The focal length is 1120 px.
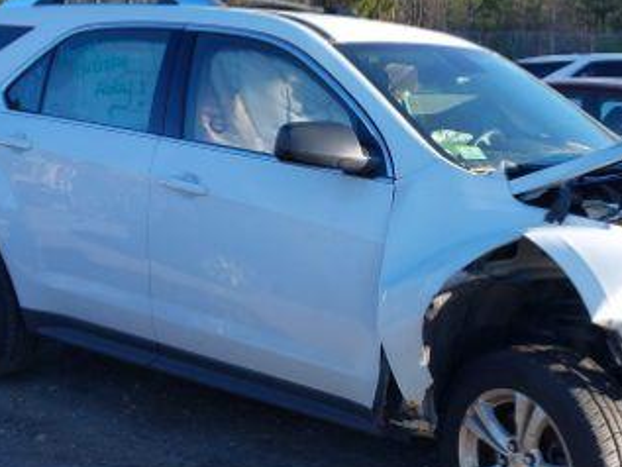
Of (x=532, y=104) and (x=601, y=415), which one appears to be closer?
(x=601, y=415)

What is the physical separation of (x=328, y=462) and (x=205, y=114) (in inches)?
62.3

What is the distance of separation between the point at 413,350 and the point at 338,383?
47cm

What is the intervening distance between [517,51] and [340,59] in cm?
6583

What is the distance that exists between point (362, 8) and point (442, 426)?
60.1 metres

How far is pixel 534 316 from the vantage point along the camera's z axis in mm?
3927

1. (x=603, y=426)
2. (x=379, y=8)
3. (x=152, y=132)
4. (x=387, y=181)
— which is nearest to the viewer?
(x=603, y=426)

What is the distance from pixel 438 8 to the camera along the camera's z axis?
253ft

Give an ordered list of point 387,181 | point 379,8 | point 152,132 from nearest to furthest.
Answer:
point 387,181 → point 152,132 → point 379,8

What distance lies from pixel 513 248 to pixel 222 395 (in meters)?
2.32

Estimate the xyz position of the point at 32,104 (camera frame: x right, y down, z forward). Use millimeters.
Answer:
(-1357, -623, 5633)

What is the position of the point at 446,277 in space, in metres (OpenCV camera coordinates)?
(0.46, 0.15, 3.78)

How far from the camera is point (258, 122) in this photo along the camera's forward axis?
469 centimetres

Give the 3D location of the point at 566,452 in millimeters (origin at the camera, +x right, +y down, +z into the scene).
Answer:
(810, 695, 3480)

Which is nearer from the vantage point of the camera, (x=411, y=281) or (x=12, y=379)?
(x=411, y=281)

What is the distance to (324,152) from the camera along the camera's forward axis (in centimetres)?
409

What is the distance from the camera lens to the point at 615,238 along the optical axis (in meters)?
3.52

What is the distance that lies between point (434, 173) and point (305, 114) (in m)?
0.75

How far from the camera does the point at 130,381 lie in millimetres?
5942

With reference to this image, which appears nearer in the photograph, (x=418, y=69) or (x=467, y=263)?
(x=467, y=263)

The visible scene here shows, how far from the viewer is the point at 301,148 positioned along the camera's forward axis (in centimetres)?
409

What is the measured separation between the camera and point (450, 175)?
404cm

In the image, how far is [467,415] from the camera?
381 cm
